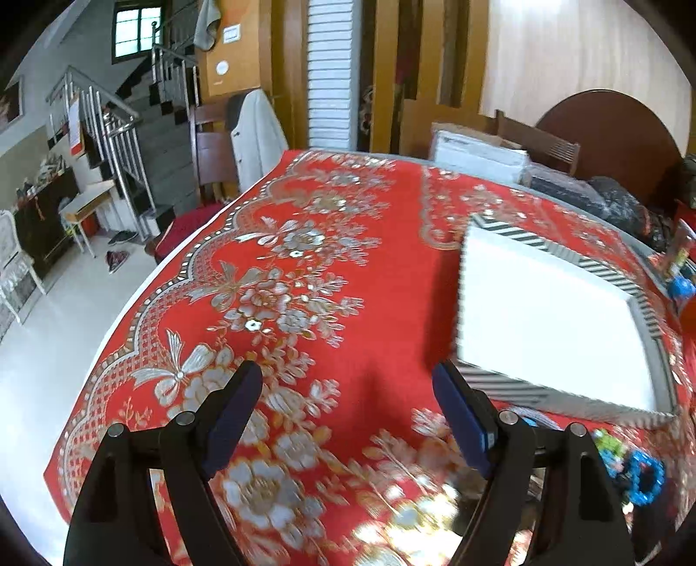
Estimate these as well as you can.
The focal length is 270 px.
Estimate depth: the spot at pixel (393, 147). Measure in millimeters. 993
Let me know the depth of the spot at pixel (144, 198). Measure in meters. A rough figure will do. 1.62
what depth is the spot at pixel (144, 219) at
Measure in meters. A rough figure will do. 1.62
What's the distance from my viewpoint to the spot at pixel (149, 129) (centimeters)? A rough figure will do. 197
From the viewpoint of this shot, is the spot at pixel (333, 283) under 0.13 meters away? no
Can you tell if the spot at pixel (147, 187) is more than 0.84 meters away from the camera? yes
